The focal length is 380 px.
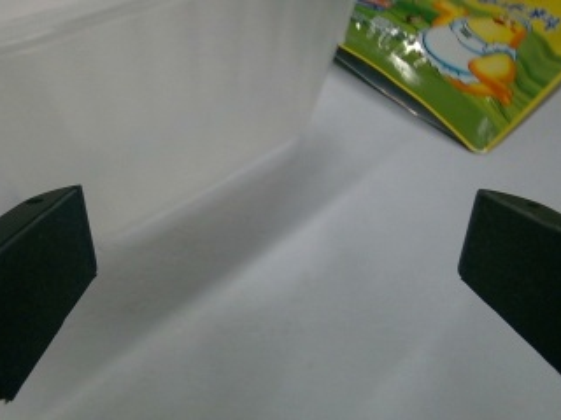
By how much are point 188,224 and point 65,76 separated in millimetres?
80

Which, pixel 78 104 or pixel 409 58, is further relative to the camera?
pixel 409 58

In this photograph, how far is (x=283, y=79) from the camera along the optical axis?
0.491 feet

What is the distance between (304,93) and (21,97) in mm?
112

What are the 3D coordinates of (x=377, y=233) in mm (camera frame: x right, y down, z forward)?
(41, 10, 165)

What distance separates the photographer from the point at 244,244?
15.4cm

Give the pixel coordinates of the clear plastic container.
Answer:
[134, 97]

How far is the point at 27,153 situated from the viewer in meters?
0.098

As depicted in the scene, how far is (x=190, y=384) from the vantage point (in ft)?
0.399

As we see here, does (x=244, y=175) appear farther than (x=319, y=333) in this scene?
Yes

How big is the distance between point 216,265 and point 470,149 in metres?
0.144

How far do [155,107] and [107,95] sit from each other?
1.7 centimetres

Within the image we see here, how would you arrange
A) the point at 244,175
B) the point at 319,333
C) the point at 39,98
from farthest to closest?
the point at 244,175, the point at 319,333, the point at 39,98

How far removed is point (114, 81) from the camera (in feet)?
0.322

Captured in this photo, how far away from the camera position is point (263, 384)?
12.5 centimetres

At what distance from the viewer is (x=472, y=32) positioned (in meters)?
0.223

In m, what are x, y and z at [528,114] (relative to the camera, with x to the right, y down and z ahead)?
(0.140, -0.054, 0.226)

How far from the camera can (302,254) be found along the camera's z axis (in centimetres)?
15.4
